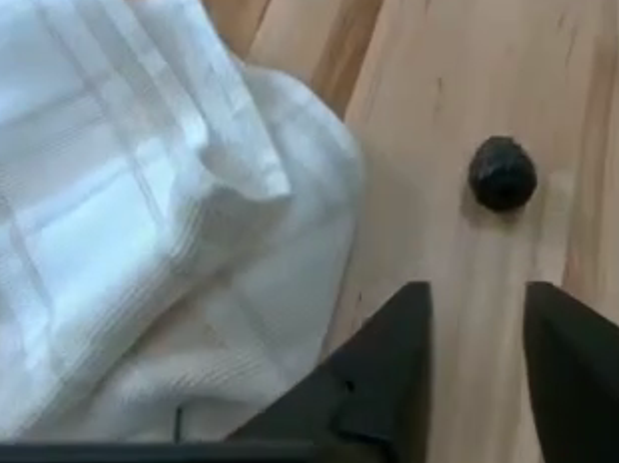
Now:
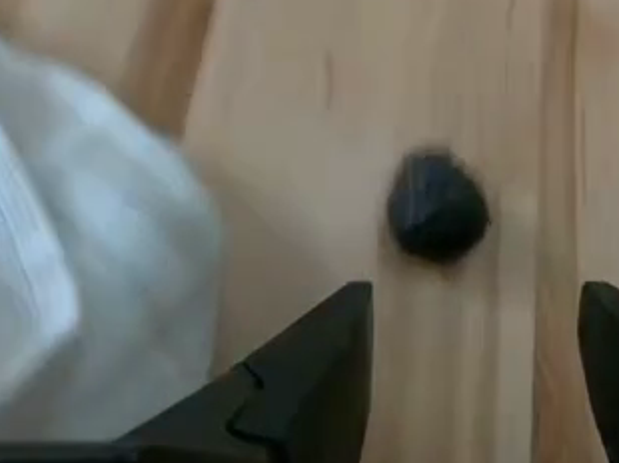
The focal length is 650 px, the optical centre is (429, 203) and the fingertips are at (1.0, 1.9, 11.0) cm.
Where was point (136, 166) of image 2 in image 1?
[321, 127]
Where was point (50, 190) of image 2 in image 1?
[274, 132]
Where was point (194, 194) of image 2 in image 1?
[352, 148]
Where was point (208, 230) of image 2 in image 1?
[357, 171]
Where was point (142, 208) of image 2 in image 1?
[322, 148]
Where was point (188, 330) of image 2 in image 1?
[339, 225]
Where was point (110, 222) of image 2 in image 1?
[305, 152]
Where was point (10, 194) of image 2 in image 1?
[255, 133]
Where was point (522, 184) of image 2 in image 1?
[565, 168]
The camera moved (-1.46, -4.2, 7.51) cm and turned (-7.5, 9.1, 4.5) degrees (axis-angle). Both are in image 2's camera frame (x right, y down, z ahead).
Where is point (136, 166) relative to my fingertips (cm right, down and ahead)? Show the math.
Match in image 1: (321, 127)
Lens distortion: small
With the camera's turn undone = (321, 127) rotated by (7.5, -9.1, -4.5) degrees = (197, 47)
Disparity in y = 47 - 166 = -119 px
Pixels from centre = 47 - 203 = -156 px
Depth = (focal length * move down - pixels from centre * move ahead) / disparity = (650 * (-4.2) - (-156) * 7.51) / (-119) = (-2730 - (-1171.56)) / (-119) = -1558.44 / (-119) = 13.1 cm
Right of the camera = (x - centre x) * depth / focal length = (136 - 429) * 13.1 / 650 = -5.9 cm
Down from the camera = (y - centre y) * depth / focal length = (166 - 203) * 13.1 / 650 = -0.7 cm
Offset = (right, down, depth) - fingertips = (-5.9, -0.7, 13.1) - (1.0, 1.9, 11.0) = (-6.9, -2.6, 2.1) cm
Between the fingers? no
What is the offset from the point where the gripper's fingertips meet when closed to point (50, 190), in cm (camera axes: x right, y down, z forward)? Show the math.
Match in image 1: (274, 132)
Lens distortion: small
With the camera's turn undone = (274, 132) rotated by (7.5, -9.1, -4.5) degrees = (145, 55)
Disparity in y = 55 - 190 = -135 px
Pixels from centre = 55 - 203 = -148 px
Depth = (focal length * move down - pixels from centre * move ahead) / disparity = (650 * (-4.2) - (-148) * 7.51) / (-135) = (-2730 - (-1111.48)) / (-135) = -1618.52 / (-135) = 12.0 cm
Right of the camera = (x - centre x) * depth / focal length = (50 - 429) * 12.0 / 650 = -7.0 cm
Down from the camera = (y - centre y) * depth / focal length = (190 - 203) * 12.0 / 650 = -0.2 cm
Offset = (right, down, depth) - fingertips = (-7.0, -0.2, 12.0) - (1.0, 1.9, 11.0) = (-8.0, -2.1, 1.0) cm
Between the fingers? no
